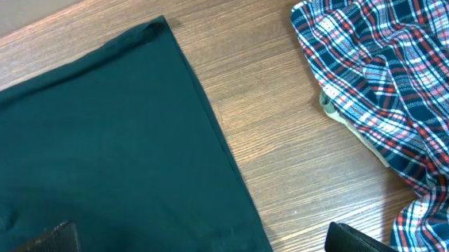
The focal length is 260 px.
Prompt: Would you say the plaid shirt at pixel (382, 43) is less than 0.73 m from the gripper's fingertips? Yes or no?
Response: yes

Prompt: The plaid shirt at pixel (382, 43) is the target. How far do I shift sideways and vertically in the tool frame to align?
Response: 0.245 m to the right; 0.044 m up

